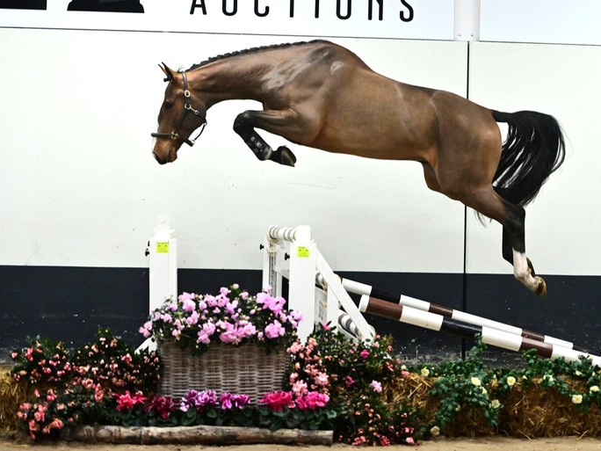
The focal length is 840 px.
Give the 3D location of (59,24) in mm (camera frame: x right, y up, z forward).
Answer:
(-1338, 1116, 4678)

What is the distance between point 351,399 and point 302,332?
17.7 inches

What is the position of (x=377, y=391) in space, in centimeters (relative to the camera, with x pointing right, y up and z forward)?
(32, -68, 346)

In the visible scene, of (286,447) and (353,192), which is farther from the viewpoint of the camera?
(353,192)

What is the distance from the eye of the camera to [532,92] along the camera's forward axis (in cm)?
478

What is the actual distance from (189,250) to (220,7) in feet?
4.51

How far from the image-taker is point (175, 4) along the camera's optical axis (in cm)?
469

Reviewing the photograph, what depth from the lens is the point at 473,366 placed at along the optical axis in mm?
3561

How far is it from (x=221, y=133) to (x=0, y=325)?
165 centimetres

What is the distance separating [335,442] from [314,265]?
78 centimetres

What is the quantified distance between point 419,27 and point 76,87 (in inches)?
77.0

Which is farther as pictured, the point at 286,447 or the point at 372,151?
the point at 372,151

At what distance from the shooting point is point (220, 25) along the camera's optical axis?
4.70 m

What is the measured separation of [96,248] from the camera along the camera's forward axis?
4.75 meters

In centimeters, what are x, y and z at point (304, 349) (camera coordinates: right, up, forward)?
(2, -52, 355)

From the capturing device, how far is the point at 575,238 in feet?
15.9

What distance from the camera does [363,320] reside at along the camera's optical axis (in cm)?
381

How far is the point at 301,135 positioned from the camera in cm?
455

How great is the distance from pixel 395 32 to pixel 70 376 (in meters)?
2.62

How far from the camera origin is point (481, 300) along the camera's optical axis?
4829 mm
